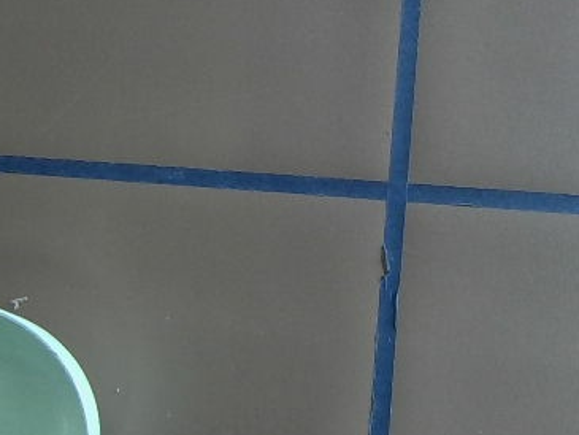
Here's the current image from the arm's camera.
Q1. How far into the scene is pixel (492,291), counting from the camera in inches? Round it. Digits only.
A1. 15

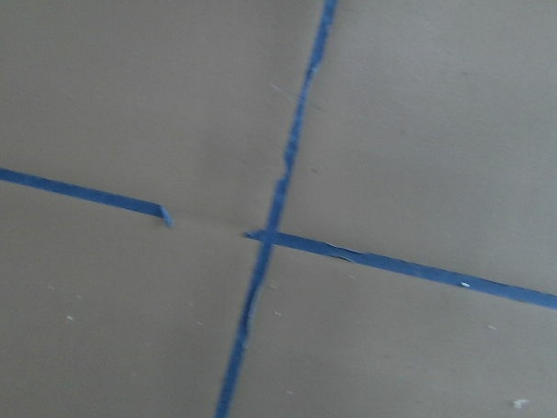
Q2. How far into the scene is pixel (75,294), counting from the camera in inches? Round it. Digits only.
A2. 13

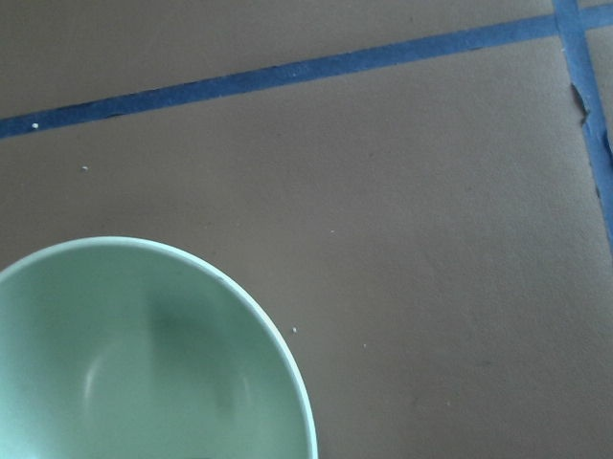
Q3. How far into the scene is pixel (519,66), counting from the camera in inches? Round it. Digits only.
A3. 8

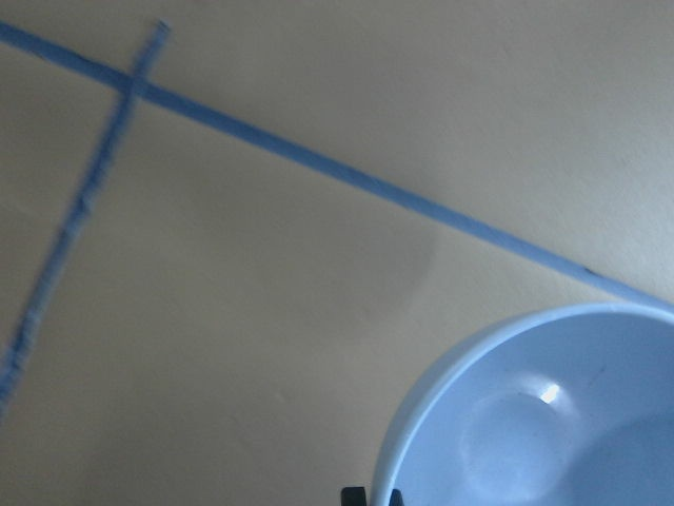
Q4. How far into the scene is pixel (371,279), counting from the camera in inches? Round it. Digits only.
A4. 11

